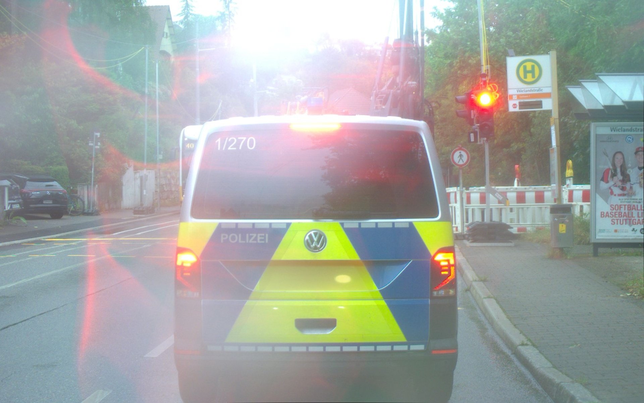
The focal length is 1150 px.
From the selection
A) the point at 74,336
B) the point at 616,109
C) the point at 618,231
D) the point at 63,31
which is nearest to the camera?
the point at 74,336

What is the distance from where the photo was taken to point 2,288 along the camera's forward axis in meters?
15.3

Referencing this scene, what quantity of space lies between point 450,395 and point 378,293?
3.06 ft

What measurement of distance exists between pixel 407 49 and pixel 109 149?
21.6 meters

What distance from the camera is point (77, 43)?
47.6 meters

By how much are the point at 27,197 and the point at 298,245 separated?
29.3 metres

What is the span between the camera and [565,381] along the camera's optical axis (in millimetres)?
8334

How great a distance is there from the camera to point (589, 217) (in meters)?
22.7

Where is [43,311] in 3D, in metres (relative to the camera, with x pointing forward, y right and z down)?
(13.21, -3.18, 1.30)

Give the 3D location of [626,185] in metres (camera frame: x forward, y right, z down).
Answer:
(18.95, 5.05, -0.20)

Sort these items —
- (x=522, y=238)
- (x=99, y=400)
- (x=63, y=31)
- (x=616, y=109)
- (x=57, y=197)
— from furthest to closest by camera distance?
(x=63, y=31) > (x=57, y=197) > (x=522, y=238) > (x=616, y=109) > (x=99, y=400)

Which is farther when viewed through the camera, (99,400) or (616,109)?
(616,109)

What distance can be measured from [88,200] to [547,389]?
3372 cm

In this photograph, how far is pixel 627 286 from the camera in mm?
14495

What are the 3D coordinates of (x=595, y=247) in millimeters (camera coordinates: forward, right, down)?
(21671, 5207, 933)

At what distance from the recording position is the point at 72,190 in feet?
121

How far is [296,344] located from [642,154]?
43.4 ft

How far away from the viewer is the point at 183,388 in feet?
23.1

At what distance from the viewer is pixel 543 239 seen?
23184mm

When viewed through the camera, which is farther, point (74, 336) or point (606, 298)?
point (606, 298)

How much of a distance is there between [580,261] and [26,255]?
10114 mm

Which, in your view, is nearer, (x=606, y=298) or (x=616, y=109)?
(x=606, y=298)

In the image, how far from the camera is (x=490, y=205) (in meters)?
24.1
